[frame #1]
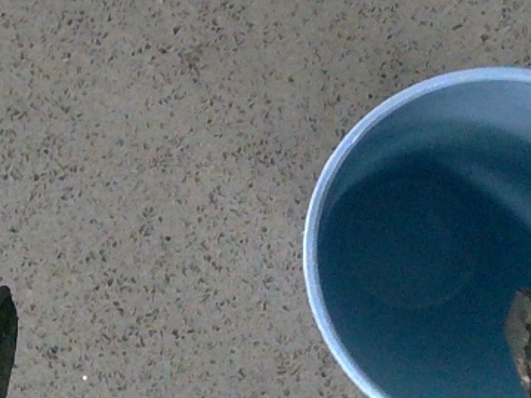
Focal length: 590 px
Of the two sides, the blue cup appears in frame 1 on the right.
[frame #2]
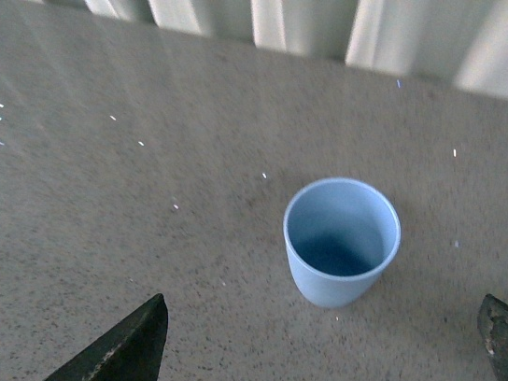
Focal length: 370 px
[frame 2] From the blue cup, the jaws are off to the left as seen in the photo.
